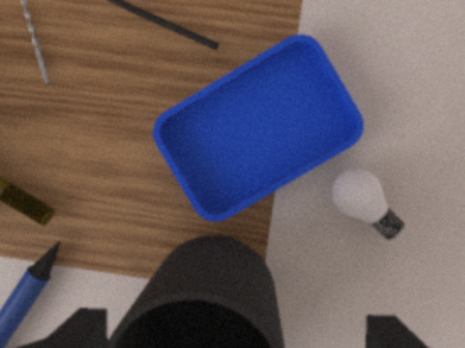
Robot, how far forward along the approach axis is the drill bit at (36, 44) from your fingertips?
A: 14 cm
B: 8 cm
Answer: A
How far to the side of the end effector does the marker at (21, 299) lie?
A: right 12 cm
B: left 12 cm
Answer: B
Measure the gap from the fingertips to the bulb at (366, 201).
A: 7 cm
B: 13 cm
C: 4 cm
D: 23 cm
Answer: B
